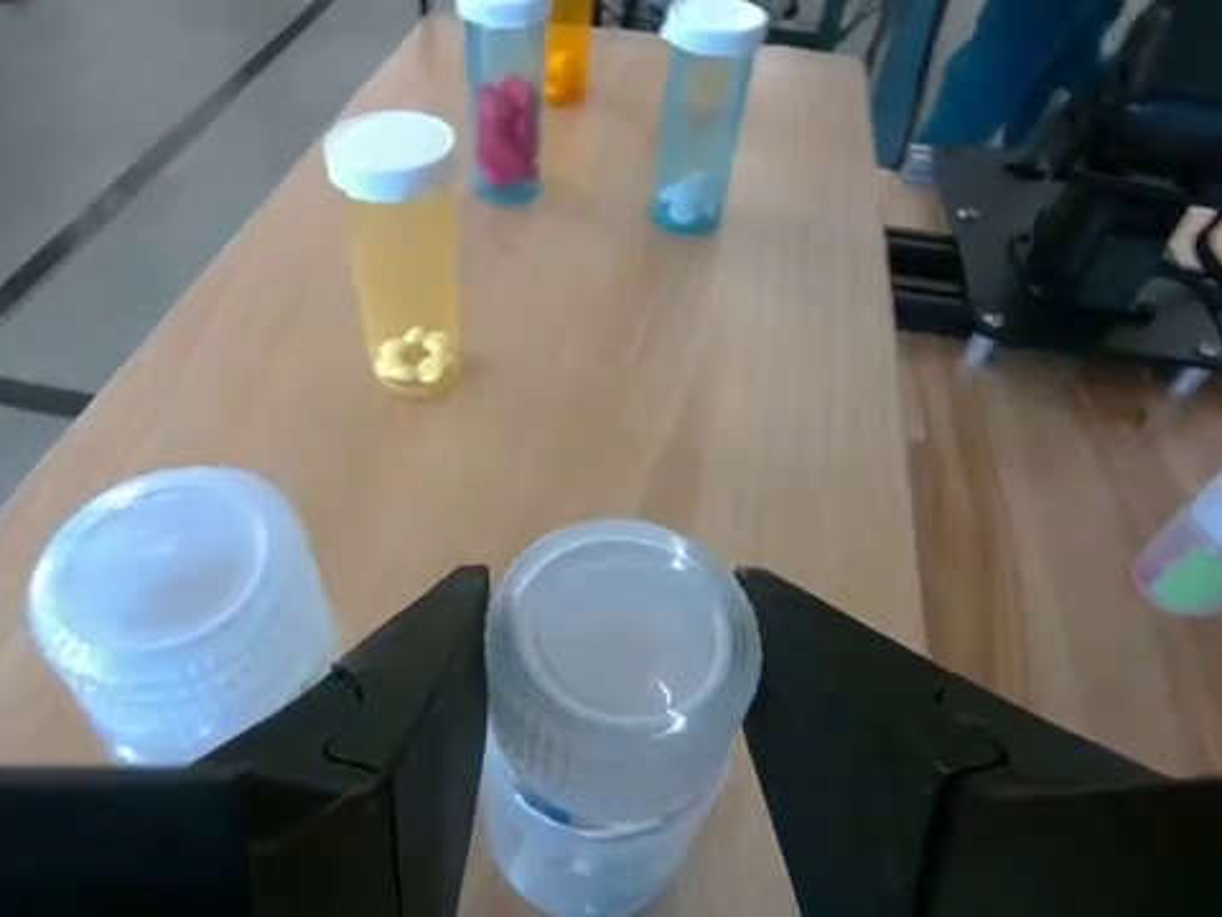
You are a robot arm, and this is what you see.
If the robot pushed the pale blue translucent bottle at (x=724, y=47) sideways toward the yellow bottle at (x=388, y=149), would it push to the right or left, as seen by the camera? Left.
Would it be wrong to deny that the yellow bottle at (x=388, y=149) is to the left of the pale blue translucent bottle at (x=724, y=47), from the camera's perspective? Yes.
